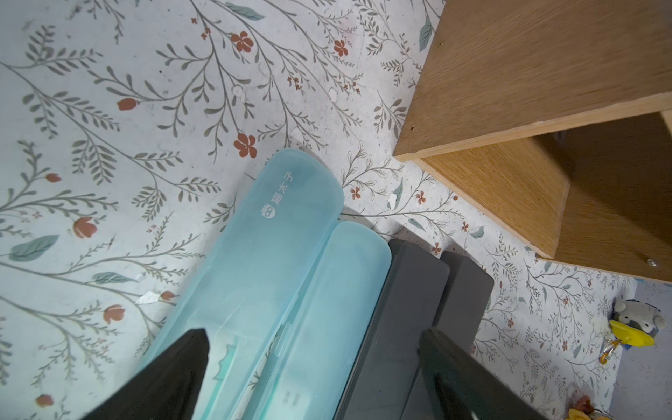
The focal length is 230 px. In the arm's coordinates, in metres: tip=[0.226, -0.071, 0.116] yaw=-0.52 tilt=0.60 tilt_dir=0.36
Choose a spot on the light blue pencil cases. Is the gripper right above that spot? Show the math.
Light blue pencil cases: at (276, 276)
Spot straight below the gripper: (268, 270)
Offset right in the image ≈ 0.007 m
Offset up in the image ≈ -0.005 m
Image right, in the arm's axes = (cos(yaw), sin(yaw)) = (cos(-0.52), sin(-0.52)) = (0.868, -0.497)
Image up, in the arm's axes = (-sin(yaw), cos(yaw)) = (0.497, 0.868)
Move = offset right · image right + offset up · image up = 0.007 · (0.868, -0.497) + (-0.005) · (0.497, 0.868) = (0.004, -0.008) m
New position = tip + move = (0.226, -0.071) + (0.004, -0.008) = (0.230, -0.079) m
Length of the move = √(0.004² + (-0.008)²) = 0.009 m
Lined up (within 0.02 m)? 0.009 < 0.02, so yes
